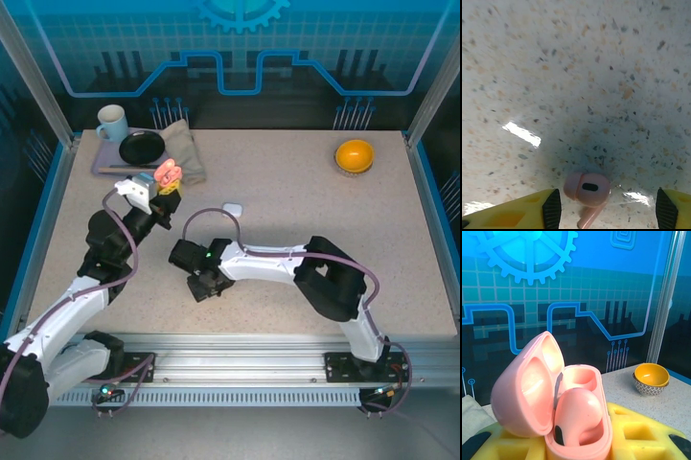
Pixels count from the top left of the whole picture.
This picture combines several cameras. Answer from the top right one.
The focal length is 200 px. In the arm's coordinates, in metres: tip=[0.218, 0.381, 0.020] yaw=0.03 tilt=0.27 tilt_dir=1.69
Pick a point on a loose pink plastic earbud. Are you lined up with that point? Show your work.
Loose pink plastic earbud: pixel (587, 190)
Going straight down, the gripper lands at: (608, 199)
Gap right in the image ≈ -0.009 m
Gap up in the image ≈ 0.006 m
Image right, in the arm's axes = (cos(yaw), sin(yaw)) = (cos(0.03), sin(0.03)) = (1.000, 0.030)
Image up, in the arm's axes = (-sin(yaw), cos(yaw)) = (-0.030, 1.000)
Move = gap right * image right + gap up * image up = -0.009 * (1.000, 0.030) + 0.006 * (-0.030, 1.000) = (-0.009, 0.006) m
Target = tip + move = (0.218, 0.381) + (-0.009, 0.006) = (0.209, 0.387) m
Distance to move = sqrt((-0.009)^2 + 0.006^2) = 0.011 m
Lined up (within 0.02 m)? 0.011 < 0.02, so yes
